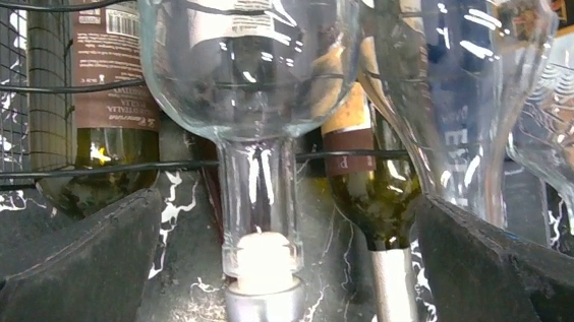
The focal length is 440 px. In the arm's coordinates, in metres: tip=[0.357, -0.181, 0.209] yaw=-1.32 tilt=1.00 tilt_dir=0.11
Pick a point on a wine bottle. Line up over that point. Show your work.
Wine bottle: pixel (93, 128)
Spot straight below the gripper: (271, 202)
Error right in the picture ≈ -0.087 m
Error up in the picture ≈ 0.040 m
Picture right, in the arm's axes = (cos(yaw), sin(yaw)) = (cos(-1.32), sin(-1.32)) = (0.248, -0.969)
Picture up, in the arm's axes = (-sin(yaw), cos(yaw)) = (0.969, 0.248)
Move = error right * picture right + error up * picture up = -0.087 * (0.248, -0.969) + 0.040 * (0.969, 0.248) = (0.017, 0.094) m
Goal = tip + move = (0.357, -0.181) + (0.017, 0.094) = (0.374, -0.087) m
Length of the move = sqrt(0.017^2 + 0.094^2) = 0.096 m
Already lined up (within 0.02 m)? 0.096 >= 0.02, so no
